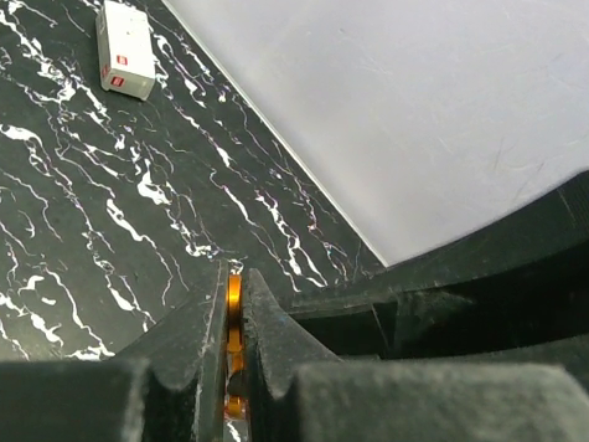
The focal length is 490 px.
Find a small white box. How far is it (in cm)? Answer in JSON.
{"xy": [123, 27], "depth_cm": 56.5}
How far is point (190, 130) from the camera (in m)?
0.597
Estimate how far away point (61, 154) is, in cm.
47.8
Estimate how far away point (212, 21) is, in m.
0.724
